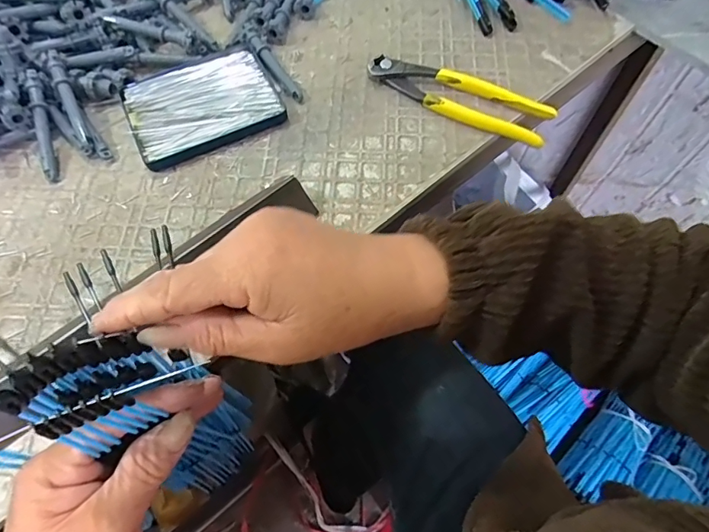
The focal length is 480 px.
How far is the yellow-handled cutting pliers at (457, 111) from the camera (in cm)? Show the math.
Edges: (368, 72), (542, 138)
Physical size parallel to the image plane ≈ 16.2 cm
Apparent size = √((542 − 368)² + (138 − 72)²) = 186 px
Depth = focal length × physical size ÷ apparent size = 480 × 16.2 ÷ 186 = 41.8 cm
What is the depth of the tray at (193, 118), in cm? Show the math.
Edges: (131, 133), (270, 79)
Physical size parallel to the image plane ≈ 13.2 cm
Apparent size = √((270 − 131)² + (133 − 79)²) = 149 px
Depth = focal length × physical size ÷ apparent size = 480 × 13.2 ÷ 149 = 42.5 cm
